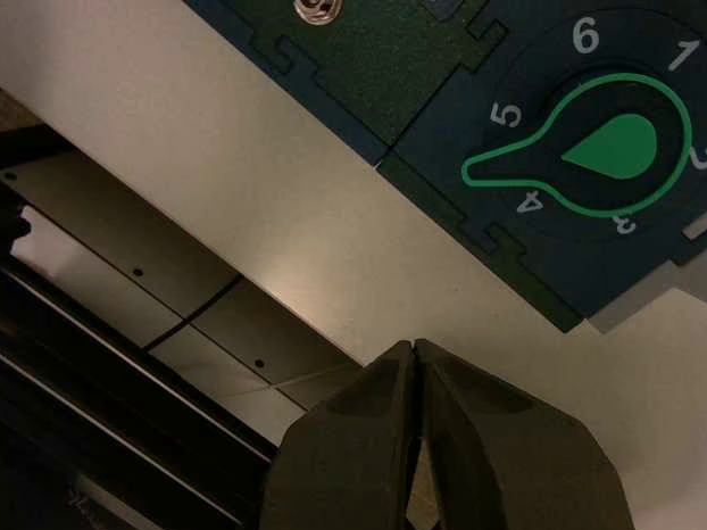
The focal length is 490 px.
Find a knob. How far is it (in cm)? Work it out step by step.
Location: (589, 154)
Edge pixels: (552, 108), (623, 215)
Size in the image = sqrt((623 - 552)**2 + (215 - 108)**2) = 128 px
Physical size ~ 3.9 cm
Depth = focal length * physical size / size in the image = 490 * 3.9 / 128 = 14.9 cm
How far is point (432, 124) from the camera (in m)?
0.17
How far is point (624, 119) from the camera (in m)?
0.14
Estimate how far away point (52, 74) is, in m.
0.29
